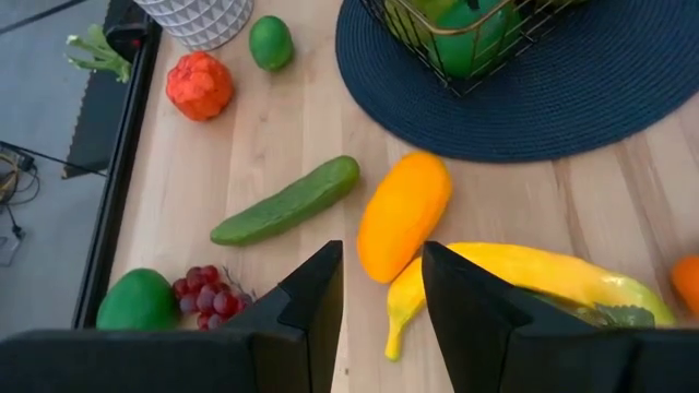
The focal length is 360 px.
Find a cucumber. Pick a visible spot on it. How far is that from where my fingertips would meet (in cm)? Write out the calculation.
Where the fingertips would meet: at (385, 261), depth ≈ 11.0 cm
Cucumber: at (311, 194), depth ≈ 32.6 cm
Forward = object depth - fingertip depth = 32.6 - 11.0 = 21.6 cm
Right of the fingertips ≈ -4.7 cm
Down from the fingertips ≈ -2.4 cm
Straight-line distance = √(forward² + right² + down²) = √(21.6² + (-4.7)² + (-2.4)²) = 22.2 cm
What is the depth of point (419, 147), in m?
0.339
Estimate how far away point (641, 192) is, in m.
0.267
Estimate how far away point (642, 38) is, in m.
0.304
